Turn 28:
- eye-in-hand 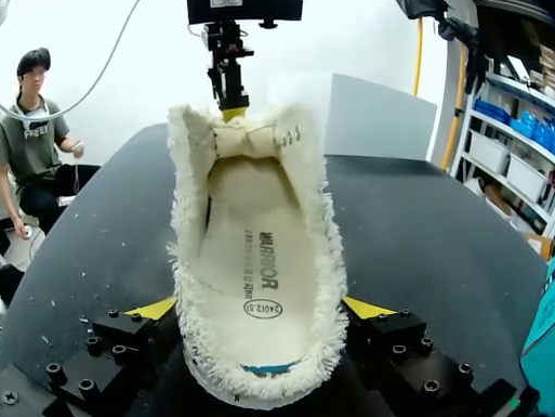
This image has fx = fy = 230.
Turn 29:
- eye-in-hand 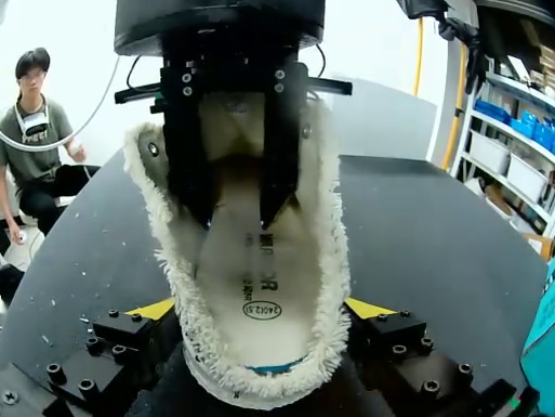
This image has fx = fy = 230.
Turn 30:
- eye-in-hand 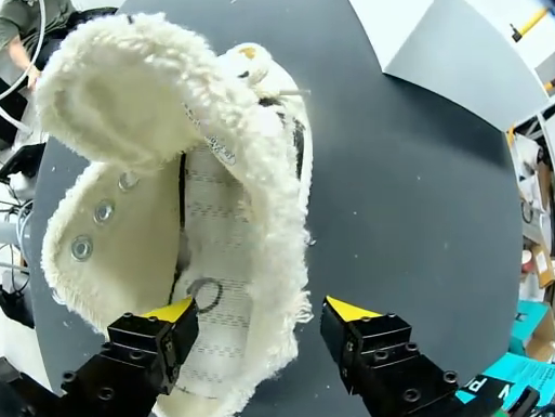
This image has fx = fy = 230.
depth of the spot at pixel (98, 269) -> 7.5 centimeters.
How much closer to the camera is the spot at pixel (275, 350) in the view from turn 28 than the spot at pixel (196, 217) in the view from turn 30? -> 6.7 centimeters.
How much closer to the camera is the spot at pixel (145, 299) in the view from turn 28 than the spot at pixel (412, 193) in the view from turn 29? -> 16.8 centimeters.
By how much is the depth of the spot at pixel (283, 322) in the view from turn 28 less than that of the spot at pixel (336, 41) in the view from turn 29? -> 118.4 centimeters.
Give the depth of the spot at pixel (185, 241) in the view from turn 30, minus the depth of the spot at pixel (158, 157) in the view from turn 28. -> -18.9 centimeters.
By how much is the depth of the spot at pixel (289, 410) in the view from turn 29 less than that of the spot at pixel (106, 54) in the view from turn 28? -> 85.1 centimeters.
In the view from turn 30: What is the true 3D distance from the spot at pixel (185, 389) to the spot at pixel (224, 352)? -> 4.8 centimeters.
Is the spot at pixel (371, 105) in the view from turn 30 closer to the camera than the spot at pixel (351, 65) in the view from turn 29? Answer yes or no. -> Yes.
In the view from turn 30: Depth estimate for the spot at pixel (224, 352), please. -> 12.9 centimeters.
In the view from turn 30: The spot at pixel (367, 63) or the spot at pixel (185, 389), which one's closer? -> The spot at pixel (185, 389).
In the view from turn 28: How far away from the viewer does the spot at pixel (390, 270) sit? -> 15.8 centimeters.
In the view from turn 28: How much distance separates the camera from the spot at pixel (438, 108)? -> 157.8 centimeters.
